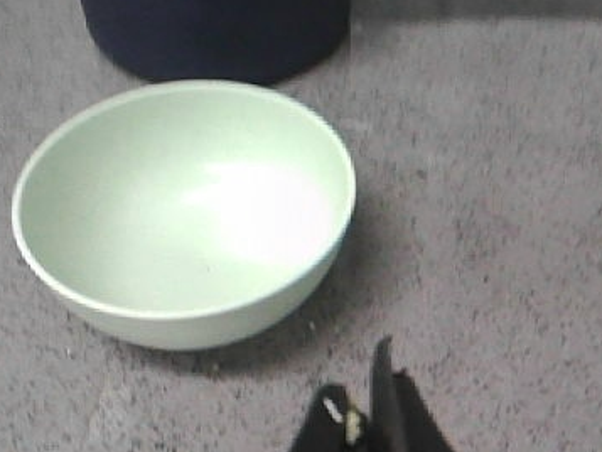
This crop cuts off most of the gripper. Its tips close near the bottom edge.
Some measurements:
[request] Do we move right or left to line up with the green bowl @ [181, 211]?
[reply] Left.
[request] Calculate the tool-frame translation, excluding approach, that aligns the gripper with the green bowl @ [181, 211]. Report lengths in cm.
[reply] Left: 8.5 centimeters and down: 6.4 centimeters.
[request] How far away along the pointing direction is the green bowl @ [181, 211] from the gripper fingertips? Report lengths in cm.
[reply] 27.0 centimeters.
